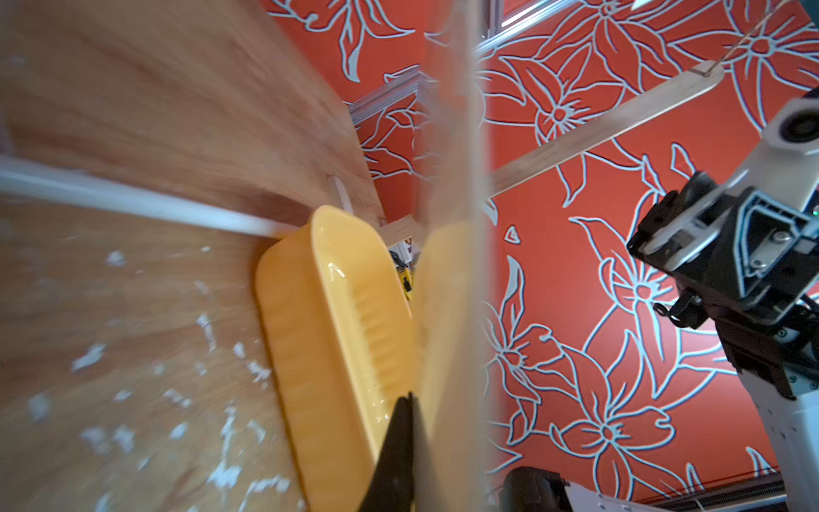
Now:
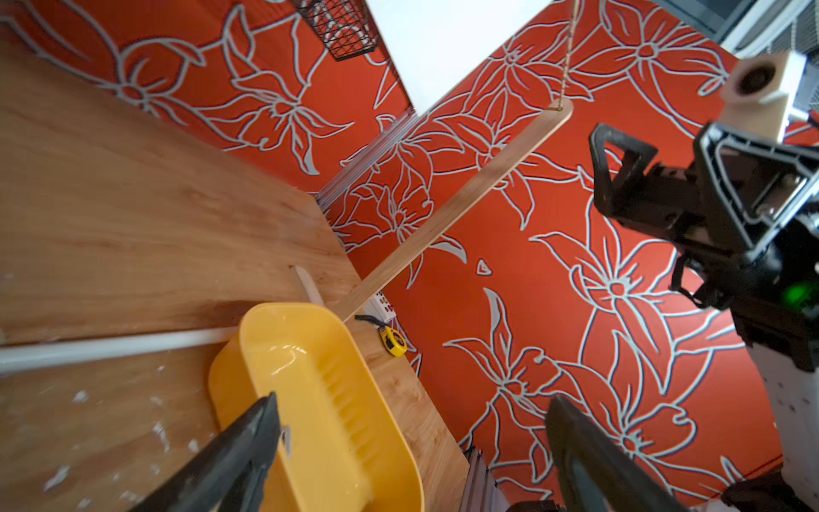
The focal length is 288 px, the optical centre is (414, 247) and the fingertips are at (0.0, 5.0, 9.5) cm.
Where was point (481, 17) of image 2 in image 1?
out of view
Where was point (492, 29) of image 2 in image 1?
out of view
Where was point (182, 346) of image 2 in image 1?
[229, 229]
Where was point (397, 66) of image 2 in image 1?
out of view
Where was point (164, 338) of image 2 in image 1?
[210, 213]
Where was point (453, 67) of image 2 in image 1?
out of view
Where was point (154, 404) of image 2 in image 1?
[198, 290]
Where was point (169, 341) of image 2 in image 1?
[216, 219]
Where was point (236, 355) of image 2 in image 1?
[304, 257]
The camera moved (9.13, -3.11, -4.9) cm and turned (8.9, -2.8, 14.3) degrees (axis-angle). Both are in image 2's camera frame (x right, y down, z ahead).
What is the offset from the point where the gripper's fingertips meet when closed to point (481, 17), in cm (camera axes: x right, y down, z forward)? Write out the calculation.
In image 1: out of view, so can't triangulate
Depth: about 17.4 cm
Right of the camera: about 4.0 cm
Down from the camera: about -13.1 cm
Offset = (right, down, depth) - fingertips = (4.0, -13.1, 17.4) - (0.0, 5.0, 9.5) = (4.0, -18.1, 7.9) cm
Between the fingers? no
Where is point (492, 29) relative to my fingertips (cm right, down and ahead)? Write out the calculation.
In image 1: out of view, so can't triangulate
Depth: about 18.6 cm
Right of the camera: about 5.0 cm
Down from the camera: about -13.2 cm
Offset = (right, down, depth) - fingertips = (5.0, -13.2, 18.6) - (0.0, 5.0, 9.5) = (5.0, -18.2, 9.1) cm
Between the fingers? no
